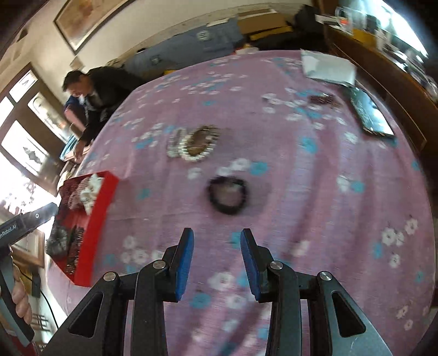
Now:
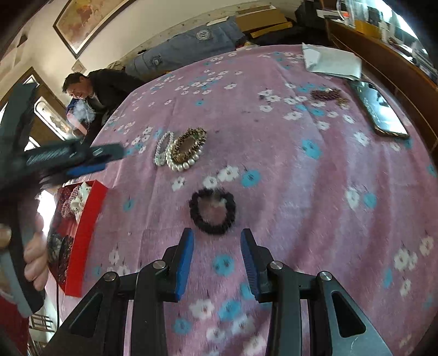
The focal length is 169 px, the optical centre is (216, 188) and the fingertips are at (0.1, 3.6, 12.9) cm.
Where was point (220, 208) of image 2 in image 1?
[233, 193]
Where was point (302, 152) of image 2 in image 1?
[301, 148]
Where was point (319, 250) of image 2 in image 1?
[318, 225]
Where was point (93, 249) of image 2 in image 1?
[105, 237]
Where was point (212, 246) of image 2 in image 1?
[228, 225]
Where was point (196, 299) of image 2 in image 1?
[215, 273]
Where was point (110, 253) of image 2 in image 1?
[124, 240]
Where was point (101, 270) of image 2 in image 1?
[114, 257]
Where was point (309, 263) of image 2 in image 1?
[310, 236]
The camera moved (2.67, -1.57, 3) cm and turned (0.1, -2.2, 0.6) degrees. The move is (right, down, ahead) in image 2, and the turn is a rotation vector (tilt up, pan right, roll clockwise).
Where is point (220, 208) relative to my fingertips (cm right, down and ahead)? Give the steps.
Same point in image 1: (233, 193)
Lens distortion: small
Without the rotation = (233, 193) rotated by (-0.1, 2.2, -0.6) degrees = (240, 193)
Disparity in x = 240 - 220 = 20 px
Pixels from centre = 240 - 216 = 24 px
Depth = (focal length × move right - pixels from centre × move ahead) / disparity = (169 × 2.67 - 24 × 3) / 20 = (451.23 - 72) / 20 = 379.23 / 20 = 19.0 cm
Right of the camera = (x - centre x) × depth / focal length = (220 - 216) × 19.0 / 169 = 0.4 cm
Down from the camera = (y - centre y) × depth / focal length = (208 - 188) × 19.0 / 169 = 2.2 cm
From the fingertips = (right, down, depth) - fingertips = (0.4, 2.2, 19.0) - (0.1, 3.6, 12.9) = (0.3, -1.4, 6.1) cm
Between the fingers? no
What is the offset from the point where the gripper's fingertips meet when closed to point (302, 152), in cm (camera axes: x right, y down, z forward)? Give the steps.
Same point in image 1: (301, 148)
Lens distortion: too large to triangulate
Estimated depth ≈ 18.0 cm
Right of the camera ≈ 10.3 cm
Down from the camera ≈ -4.4 cm
From the fingertips = (right, down, depth) - fingertips = (10.3, -4.4, 18.0) - (0.1, 3.6, 12.9) = (10.2, -8.0, 5.1) cm
Between the fingers? no
